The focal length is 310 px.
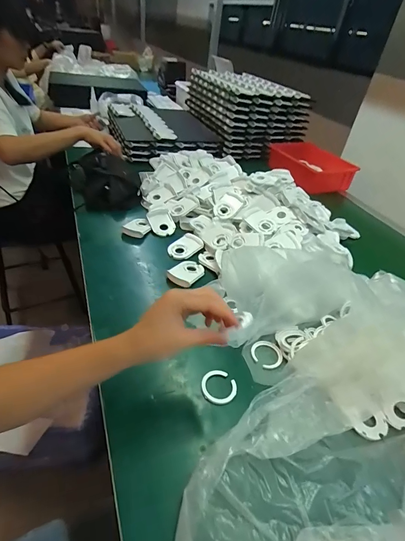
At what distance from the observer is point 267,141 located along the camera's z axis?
1.323 m

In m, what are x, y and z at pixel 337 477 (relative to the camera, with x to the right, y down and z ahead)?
(0.161, 0.247, 0.370)

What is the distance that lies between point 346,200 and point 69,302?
4.322ft

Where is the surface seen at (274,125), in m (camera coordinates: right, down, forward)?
(0.300, -0.600, 1.283)

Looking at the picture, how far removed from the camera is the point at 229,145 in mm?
1270

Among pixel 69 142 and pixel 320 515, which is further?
pixel 69 142

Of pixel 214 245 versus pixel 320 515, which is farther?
pixel 214 245

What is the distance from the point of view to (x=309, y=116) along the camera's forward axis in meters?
1.309

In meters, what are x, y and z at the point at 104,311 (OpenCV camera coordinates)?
(-0.168, 0.070, 0.531)

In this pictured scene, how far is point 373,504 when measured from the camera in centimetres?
36.4

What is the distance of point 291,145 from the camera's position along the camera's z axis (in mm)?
1301

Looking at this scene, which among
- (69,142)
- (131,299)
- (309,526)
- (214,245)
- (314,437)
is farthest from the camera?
(69,142)

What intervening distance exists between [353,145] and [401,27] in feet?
1.948

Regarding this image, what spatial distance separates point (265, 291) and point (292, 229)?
264 mm

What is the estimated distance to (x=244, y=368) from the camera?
0.481 m

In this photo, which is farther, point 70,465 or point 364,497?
point 70,465

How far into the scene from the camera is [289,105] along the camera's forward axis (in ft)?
4.089

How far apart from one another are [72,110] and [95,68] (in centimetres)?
82.4

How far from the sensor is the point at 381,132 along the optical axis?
66.90 inches

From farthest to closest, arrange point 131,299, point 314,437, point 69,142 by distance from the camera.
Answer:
point 69,142 > point 131,299 > point 314,437

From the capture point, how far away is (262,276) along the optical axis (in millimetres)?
549

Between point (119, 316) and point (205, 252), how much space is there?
269 mm

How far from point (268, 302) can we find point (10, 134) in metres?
0.888
